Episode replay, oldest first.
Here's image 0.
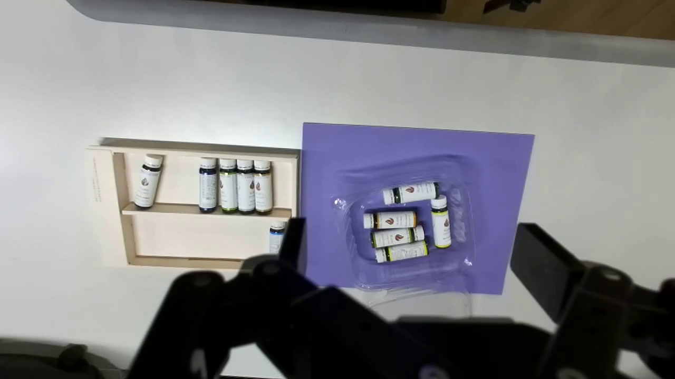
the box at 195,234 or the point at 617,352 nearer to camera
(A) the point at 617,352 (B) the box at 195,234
A
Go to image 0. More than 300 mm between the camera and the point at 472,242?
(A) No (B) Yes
B
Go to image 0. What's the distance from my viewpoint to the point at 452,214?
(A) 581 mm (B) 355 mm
A
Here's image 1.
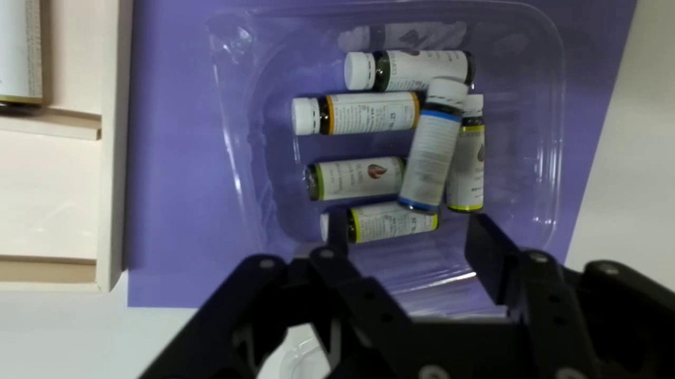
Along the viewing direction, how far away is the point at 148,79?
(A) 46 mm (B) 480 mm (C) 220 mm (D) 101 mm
C
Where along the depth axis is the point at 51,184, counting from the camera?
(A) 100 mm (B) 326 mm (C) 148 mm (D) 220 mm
D
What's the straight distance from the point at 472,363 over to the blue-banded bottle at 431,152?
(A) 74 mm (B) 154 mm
B
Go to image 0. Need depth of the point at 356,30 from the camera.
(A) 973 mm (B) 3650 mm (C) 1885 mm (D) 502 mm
D
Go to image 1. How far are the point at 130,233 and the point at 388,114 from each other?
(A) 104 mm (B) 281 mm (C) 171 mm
C
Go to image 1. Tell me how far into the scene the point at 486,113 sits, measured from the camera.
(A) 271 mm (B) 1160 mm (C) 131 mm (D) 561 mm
A
